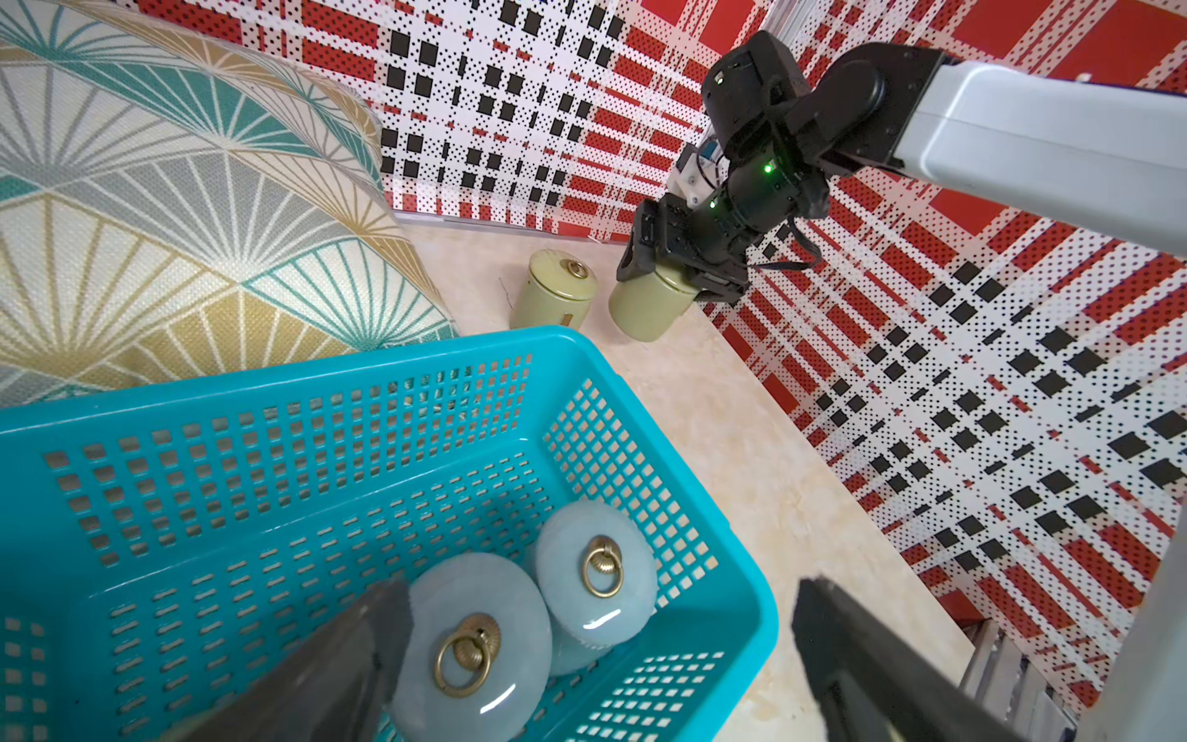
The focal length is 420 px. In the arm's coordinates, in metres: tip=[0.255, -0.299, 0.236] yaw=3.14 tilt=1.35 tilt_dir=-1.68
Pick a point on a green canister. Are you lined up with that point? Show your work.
Green canister: at (558, 292)
Spot straight below the gripper: (464, 731)
Offset right in the picture ≈ 0.015 m
Offset up in the picture ≈ 0.334 m
Picture right, in the arm's axes = (cos(yaw), sin(yaw)) = (cos(3.14), sin(3.14)) = (-1.000, 0.002)
Picture up, in the arm's axes = (-sin(yaw), cos(yaw)) = (-0.002, -1.000)
Move = offset right * picture right + offset up * picture up = 0.015 * (-1.000, 0.002) + 0.334 * (-0.002, -1.000) = (-0.016, -0.334) m
Goal = tip + move = (0.255, -0.299) + (-0.016, -0.334) = (0.239, -0.633) m
Distance to move = sqrt((-0.016)^2 + (-0.334)^2) = 0.334 m
Lined up (within 0.02 m)? 0.334 >= 0.02, so no
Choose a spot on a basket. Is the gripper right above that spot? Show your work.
Basket: at (208, 508)
Spot straight below the gripper: (464, 731)
Offset right in the picture ≈ -0.155 m
Offset up in the picture ≈ 0.090 m
Picture right, in the arm's axes = (cos(yaw), sin(yaw)) = (cos(3.14), sin(3.14)) = (-1.000, 0.002)
Picture up, in the arm's axes = (-sin(yaw), cos(yaw)) = (-0.002, -1.000)
Move = offset right * picture right + offset up * picture up = -0.155 * (-1.000, 0.002) + 0.090 * (-0.002, -1.000) = (0.155, -0.090) m
Goal = tip + move = (0.255, -0.299) + (0.155, -0.090) = (0.410, -0.389) m
Distance to move = sqrt(0.155^2 + (-0.090)^2) = 0.179 m
Lined up (within 0.02 m)? 0.179 >= 0.02, so no
